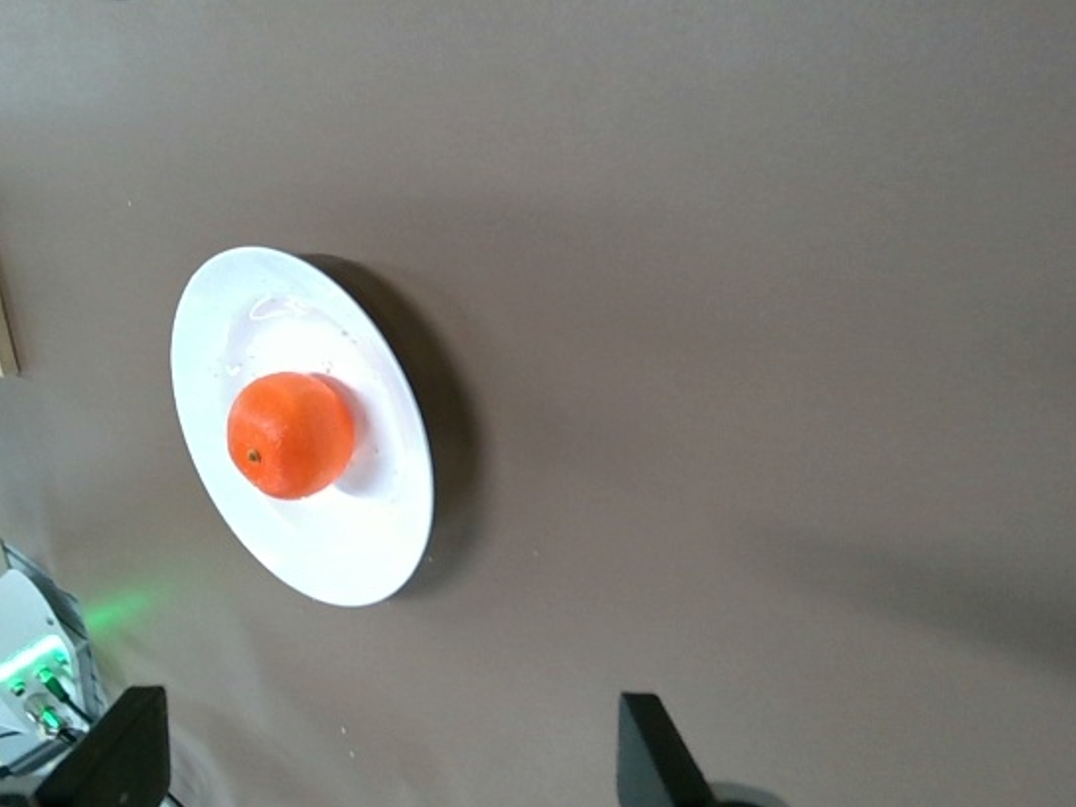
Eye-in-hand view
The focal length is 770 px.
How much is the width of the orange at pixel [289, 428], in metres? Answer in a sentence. Side to side, the width of the orange at pixel [289, 428] is about 0.071 m.
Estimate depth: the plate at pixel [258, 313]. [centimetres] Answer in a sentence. Seen from the camera, the plate at pixel [258, 313] lies at a depth of 46.5 cm.
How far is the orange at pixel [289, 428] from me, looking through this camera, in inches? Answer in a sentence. Measured from the camera, the orange at pixel [289, 428] is 16.5 in away.
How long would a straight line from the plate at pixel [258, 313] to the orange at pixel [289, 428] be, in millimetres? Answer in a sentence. The distance separating the plate at pixel [258, 313] and the orange at pixel [289, 428] is roughly 88 mm.
